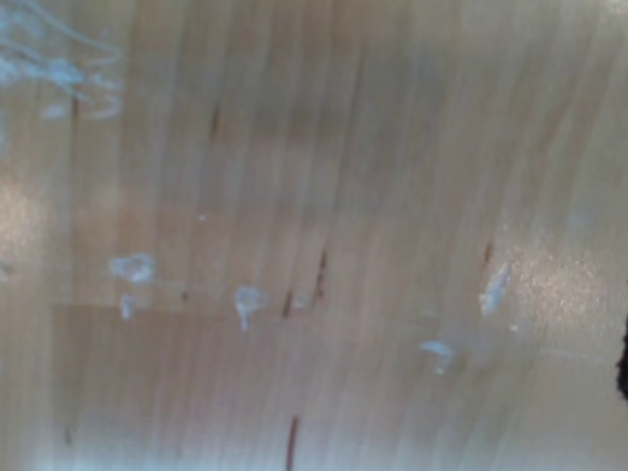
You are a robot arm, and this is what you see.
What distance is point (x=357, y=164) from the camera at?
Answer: 112 millimetres
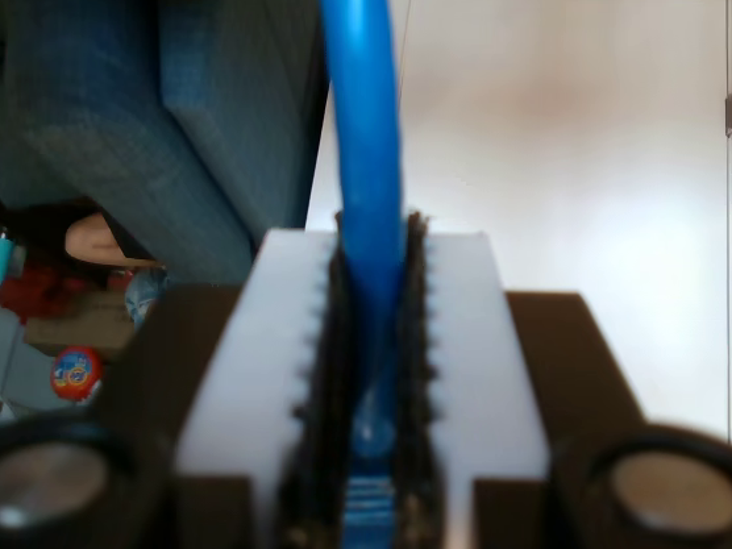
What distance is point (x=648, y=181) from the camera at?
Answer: 1726 millimetres
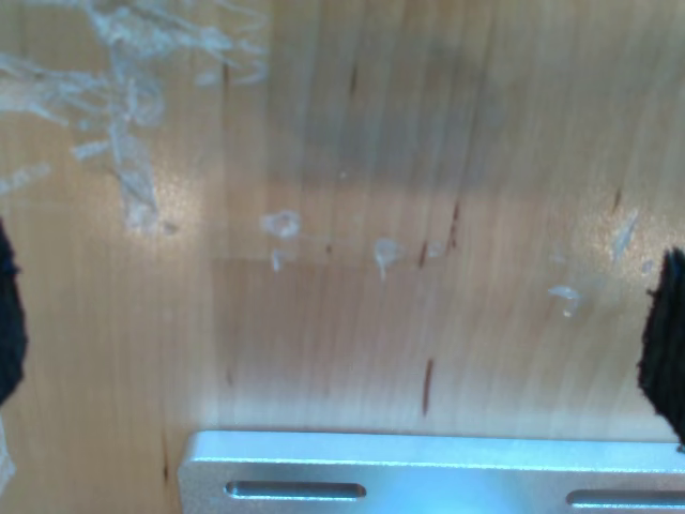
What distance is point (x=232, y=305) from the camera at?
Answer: 123 millimetres
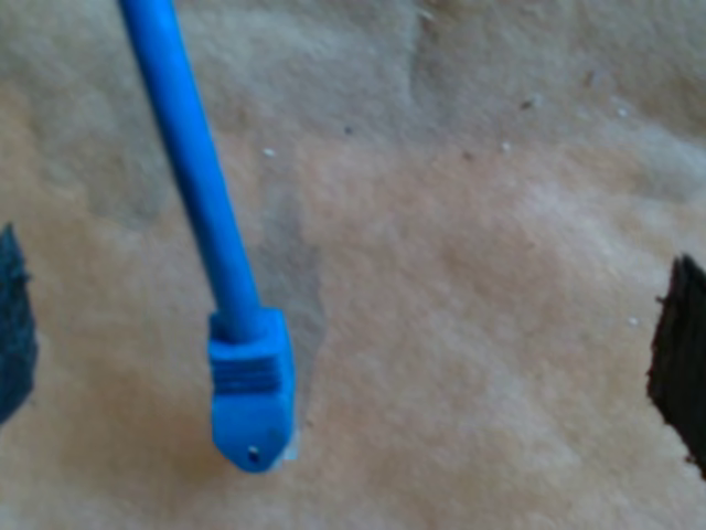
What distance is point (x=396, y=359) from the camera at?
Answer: 124 millimetres
